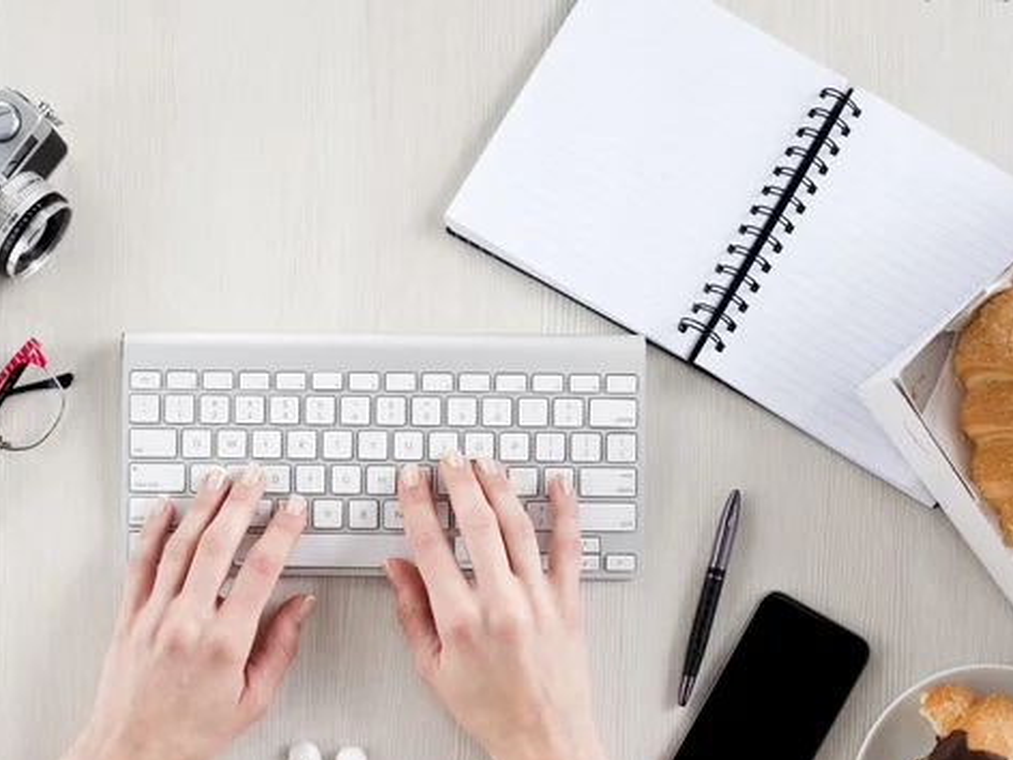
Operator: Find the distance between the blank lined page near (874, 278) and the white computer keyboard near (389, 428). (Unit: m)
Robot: 0.275
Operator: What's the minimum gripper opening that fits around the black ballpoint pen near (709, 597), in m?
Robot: 0.010
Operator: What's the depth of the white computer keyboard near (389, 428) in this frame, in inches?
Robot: 36.4
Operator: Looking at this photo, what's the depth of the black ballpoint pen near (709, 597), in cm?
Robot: 92.4
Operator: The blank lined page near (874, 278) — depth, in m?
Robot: 0.931
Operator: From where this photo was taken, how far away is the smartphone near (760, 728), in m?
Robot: 0.921
